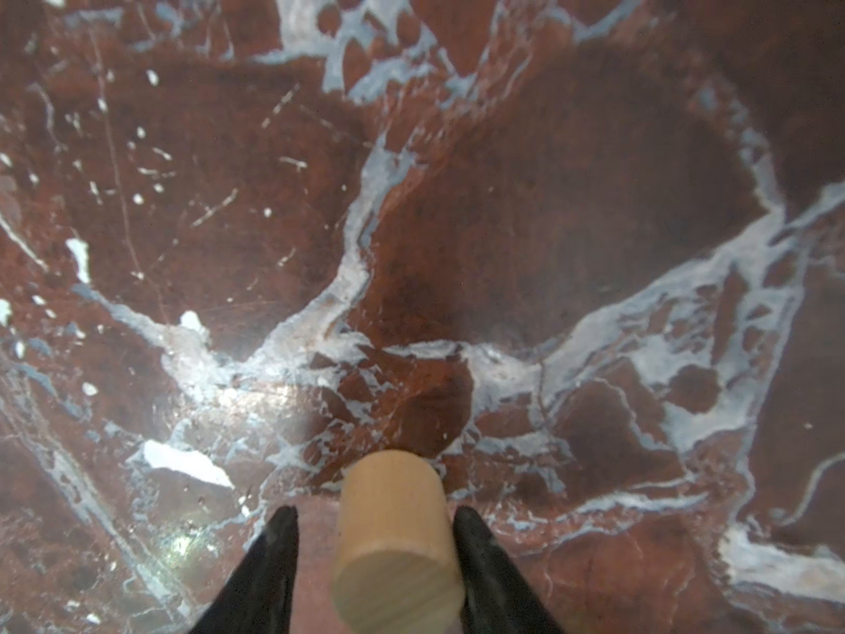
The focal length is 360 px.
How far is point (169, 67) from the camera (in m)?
0.07
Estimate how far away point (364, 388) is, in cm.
9.6
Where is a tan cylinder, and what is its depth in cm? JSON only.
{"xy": [396, 579], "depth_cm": 7.5}
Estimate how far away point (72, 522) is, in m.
0.11
